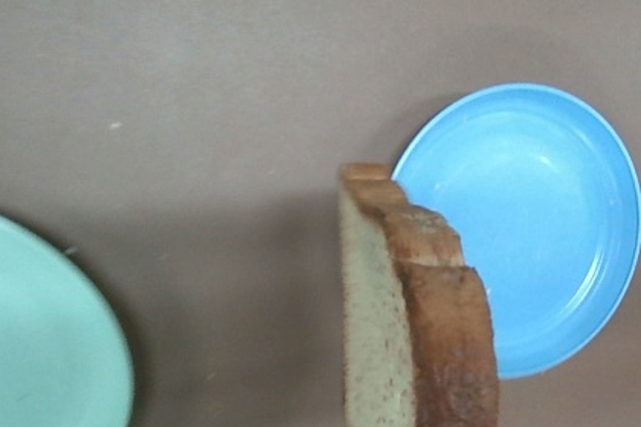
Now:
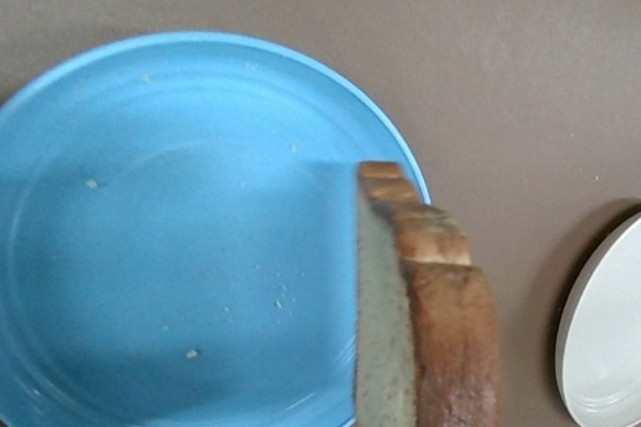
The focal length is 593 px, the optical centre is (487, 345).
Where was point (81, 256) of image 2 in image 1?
hidden
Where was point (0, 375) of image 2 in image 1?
hidden
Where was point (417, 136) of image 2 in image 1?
[621, 129]
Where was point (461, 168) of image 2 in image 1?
out of view
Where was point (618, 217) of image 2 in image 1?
out of view
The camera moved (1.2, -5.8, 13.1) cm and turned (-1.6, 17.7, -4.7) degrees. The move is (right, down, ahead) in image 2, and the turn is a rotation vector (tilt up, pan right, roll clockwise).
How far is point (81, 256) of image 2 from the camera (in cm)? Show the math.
Same point in image 1: hidden, so can't triangulate
Estimated depth: about 23.1 cm
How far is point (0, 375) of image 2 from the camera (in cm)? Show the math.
Same point in image 1: hidden, so can't triangulate
Estimated depth: about 21.9 cm
